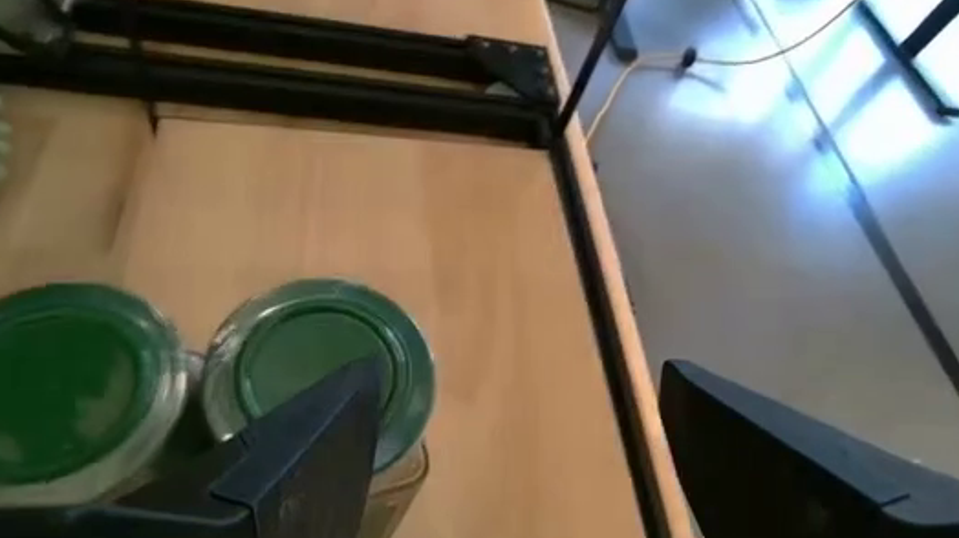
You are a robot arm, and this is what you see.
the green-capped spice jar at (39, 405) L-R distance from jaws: left 8.2 cm
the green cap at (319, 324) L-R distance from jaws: left 4.1 cm
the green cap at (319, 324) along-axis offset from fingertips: 1.5 cm
